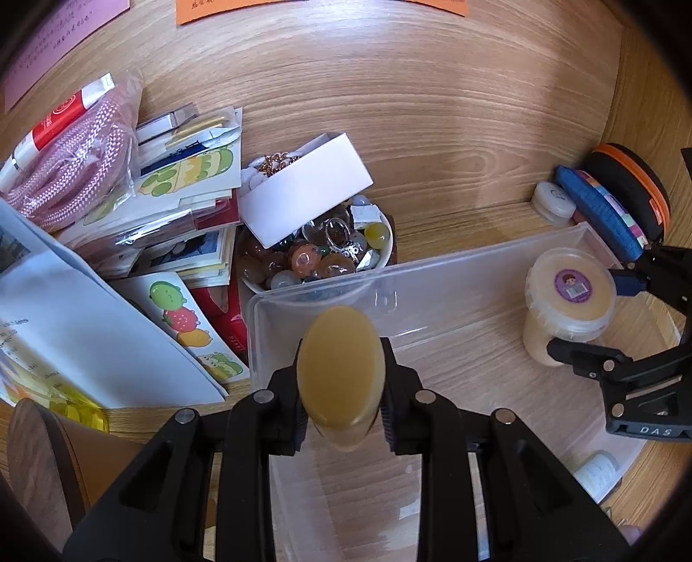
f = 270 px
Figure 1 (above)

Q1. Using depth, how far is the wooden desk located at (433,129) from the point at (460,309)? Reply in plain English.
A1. About 6.1 inches, straight-line.

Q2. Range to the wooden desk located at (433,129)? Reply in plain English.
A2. Approximately 7.7 inches.

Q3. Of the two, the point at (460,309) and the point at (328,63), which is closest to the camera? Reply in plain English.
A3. the point at (328,63)

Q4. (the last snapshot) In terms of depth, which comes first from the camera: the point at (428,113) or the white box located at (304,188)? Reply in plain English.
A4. The white box located at (304,188) is closer to the camera.

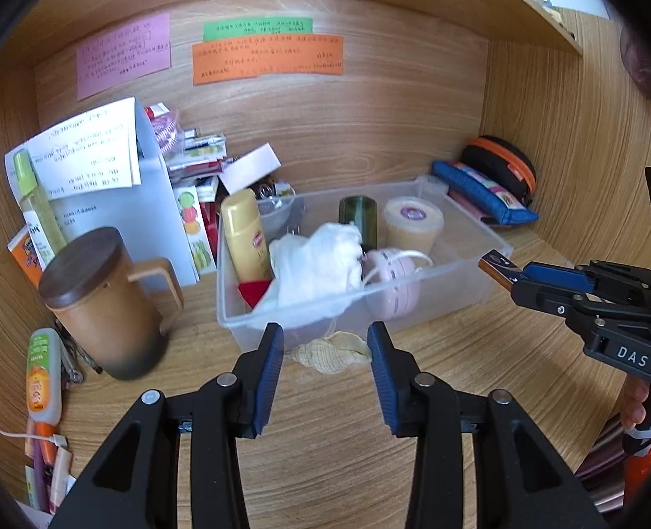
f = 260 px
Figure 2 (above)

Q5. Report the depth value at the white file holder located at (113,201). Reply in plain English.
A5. 7.7 inches, roughly.

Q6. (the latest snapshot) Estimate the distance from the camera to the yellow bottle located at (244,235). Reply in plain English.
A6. Depth: 8.7 inches.

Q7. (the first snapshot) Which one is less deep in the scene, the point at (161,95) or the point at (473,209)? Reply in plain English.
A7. Should be the point at (161,95).

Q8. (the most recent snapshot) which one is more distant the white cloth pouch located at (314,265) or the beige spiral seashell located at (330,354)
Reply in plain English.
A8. The white cloth pouch is farther.

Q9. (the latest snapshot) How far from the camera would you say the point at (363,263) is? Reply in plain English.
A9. The camera is 8.6 inches from the point at (363,263).

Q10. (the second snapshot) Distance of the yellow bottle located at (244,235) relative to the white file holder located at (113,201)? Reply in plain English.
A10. Around 5.9 inches.

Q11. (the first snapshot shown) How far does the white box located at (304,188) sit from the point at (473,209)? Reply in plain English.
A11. Roughly 9.0 inches.

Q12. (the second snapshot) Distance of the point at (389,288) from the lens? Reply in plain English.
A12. The point at (389,288) sits about 7.1 inches away.

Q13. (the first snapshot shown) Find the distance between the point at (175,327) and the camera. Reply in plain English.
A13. Somewhere near 4.4 inches.

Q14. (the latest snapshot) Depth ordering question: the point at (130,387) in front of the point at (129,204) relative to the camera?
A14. Yes.

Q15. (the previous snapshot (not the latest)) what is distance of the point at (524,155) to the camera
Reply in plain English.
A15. I'd say 9.3 inches.

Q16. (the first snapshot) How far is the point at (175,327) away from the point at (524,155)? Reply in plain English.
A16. I'd say 14.4 inches.

